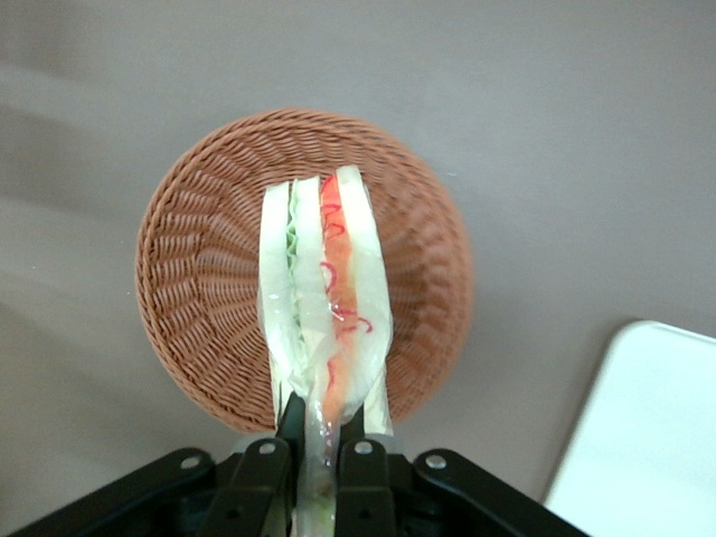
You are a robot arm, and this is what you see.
Find the basket. Give the pixel, then the depth in m.

column 201, row 257, 0.419 meters

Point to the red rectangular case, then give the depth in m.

I don't see any red rectangular case in this image.

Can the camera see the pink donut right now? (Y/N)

N

The surface at column 355, row 283 to the surface at column 587, row 374, how far?

0.341 meters

